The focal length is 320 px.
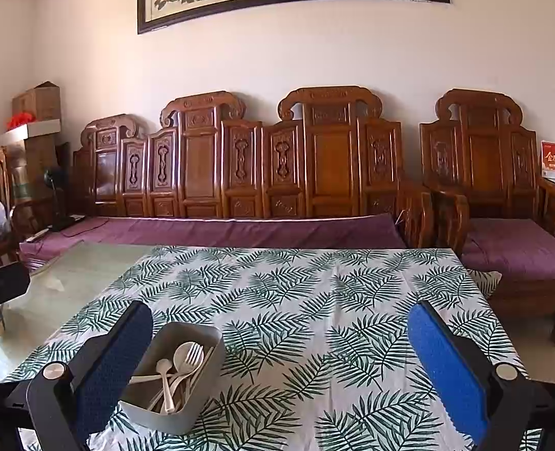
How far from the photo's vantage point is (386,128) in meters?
1.426

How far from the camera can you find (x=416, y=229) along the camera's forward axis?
3.442ft

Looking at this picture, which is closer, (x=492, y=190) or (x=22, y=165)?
(x=492, y=190)

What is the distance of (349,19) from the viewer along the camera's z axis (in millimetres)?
1332

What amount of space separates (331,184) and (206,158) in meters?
0.679

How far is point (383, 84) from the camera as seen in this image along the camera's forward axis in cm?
141.0

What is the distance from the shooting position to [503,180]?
1.298 meters

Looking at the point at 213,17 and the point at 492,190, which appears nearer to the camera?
the point at 492,190

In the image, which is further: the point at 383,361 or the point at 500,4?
the point at 500,4

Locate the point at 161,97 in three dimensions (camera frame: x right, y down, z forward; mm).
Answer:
(-689, -754, 1675)

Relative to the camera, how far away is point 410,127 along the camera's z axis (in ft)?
4.734

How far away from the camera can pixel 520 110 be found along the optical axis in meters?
1.221

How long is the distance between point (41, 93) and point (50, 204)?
83.4 centimetres

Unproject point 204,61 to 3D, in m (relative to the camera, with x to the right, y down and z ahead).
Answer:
(-0.408, -0.912, 1.558)

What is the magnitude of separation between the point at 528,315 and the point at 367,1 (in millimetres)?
1610

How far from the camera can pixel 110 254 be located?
0.994 metres

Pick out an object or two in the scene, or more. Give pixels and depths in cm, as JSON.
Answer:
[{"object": "grey metal tin", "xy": [175, 417], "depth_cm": 35.0}]

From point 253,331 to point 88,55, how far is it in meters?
2.170
